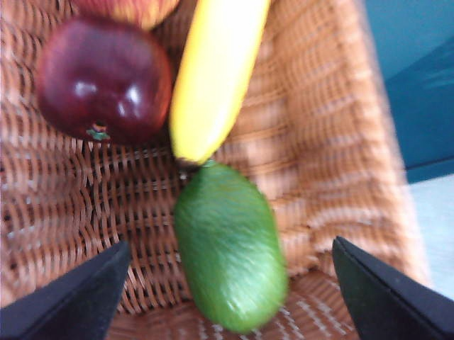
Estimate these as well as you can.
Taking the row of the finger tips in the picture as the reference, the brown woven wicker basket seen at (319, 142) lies above it.
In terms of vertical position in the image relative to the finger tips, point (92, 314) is further down.
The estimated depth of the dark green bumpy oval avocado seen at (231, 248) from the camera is 14.7 cm.
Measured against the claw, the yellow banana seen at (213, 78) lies left.
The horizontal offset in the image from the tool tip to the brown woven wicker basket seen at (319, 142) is 5.1 cm to the right.
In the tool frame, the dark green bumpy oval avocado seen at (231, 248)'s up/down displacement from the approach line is 1.4 cm down.
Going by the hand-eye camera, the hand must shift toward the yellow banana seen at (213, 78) up.
